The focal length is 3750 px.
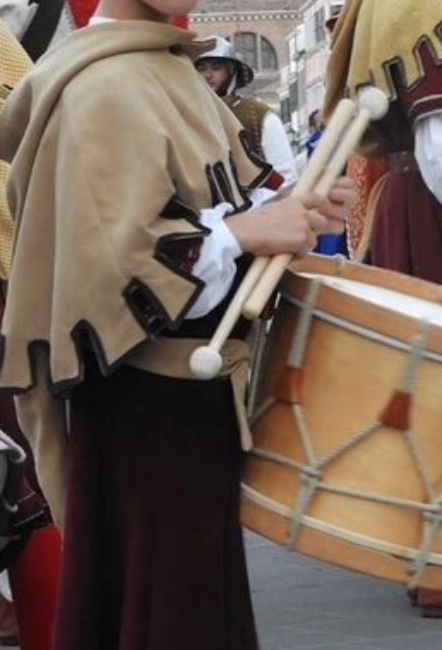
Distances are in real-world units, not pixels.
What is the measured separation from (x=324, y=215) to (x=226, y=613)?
23.3 inches

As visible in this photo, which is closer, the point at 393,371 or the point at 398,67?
the point at 393,371

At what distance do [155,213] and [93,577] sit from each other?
59 cm

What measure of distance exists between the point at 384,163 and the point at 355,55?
57cm

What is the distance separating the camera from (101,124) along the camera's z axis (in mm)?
5013

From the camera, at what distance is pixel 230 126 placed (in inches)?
217

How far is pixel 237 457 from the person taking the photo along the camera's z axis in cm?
524

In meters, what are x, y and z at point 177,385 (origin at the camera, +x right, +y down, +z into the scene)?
(-0.06, 0.08, 5.15)

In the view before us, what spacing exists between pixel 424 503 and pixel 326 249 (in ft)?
64.9

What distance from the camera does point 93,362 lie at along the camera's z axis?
17.0 feet

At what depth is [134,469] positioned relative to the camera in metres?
5.17

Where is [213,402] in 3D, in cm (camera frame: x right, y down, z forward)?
(-1, 11, 517)

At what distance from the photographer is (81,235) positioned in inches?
197

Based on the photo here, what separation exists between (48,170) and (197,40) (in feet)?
1.32

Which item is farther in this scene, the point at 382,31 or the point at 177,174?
the point at 382,31

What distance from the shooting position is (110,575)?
5.26 m

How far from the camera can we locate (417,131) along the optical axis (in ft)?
31.7

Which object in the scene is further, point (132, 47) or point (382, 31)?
point (382, 31)

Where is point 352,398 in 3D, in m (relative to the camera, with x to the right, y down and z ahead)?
(0.18, 0.10, 5.05)

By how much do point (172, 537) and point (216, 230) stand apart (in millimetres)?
443

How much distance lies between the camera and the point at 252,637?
17.5ft
